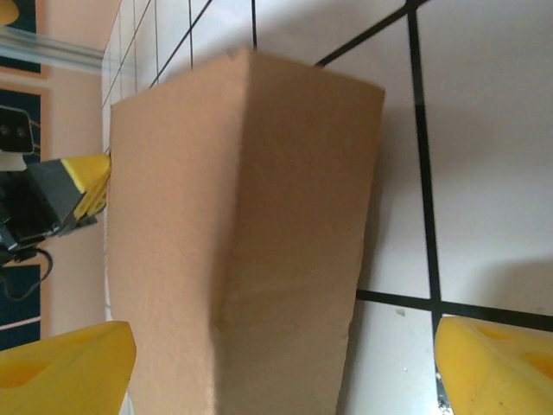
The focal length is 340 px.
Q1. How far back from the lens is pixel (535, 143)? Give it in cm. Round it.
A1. 9 centimetres

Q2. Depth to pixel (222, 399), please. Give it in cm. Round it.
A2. 11 centimetres

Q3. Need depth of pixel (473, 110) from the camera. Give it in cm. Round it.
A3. 10 centimetres

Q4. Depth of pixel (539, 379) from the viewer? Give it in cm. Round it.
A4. 6 centimetres

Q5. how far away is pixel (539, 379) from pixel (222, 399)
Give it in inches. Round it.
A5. 3 inches

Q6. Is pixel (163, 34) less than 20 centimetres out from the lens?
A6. no

